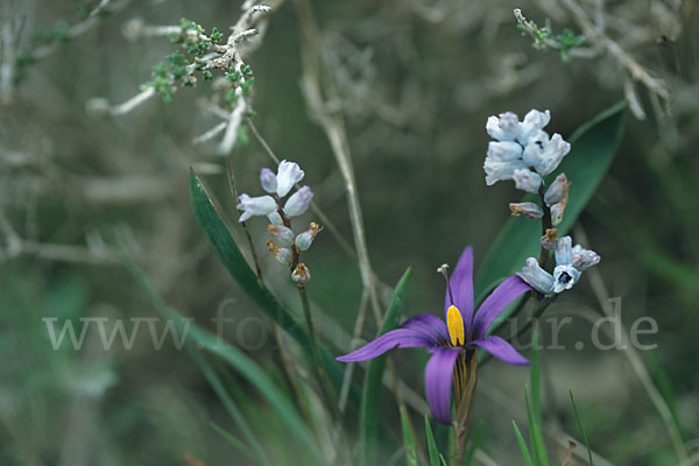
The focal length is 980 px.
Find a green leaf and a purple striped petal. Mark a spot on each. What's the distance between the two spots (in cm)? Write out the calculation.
Green leaf: at (251, 277), depth ~ 22.4 cm
Purple striped petal: at (388, 344), depth ~ 20.8 cm
Difference across the image ~ 3.4 cm
Depth difference = 22.4 - 20.8 = 1.6 cm
Straight-line distance = sqrt(difference across the image**2 + depth difference**2) = sqrt(3.4**2 + 1.6**2) = 3.8 cm
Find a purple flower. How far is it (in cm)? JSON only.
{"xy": [452, 333], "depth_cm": 21.2}
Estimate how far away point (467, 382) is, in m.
0.214
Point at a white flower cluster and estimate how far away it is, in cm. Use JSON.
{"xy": [283, 216], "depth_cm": 20.8}
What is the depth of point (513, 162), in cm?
20.1
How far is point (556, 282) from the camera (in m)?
0.205
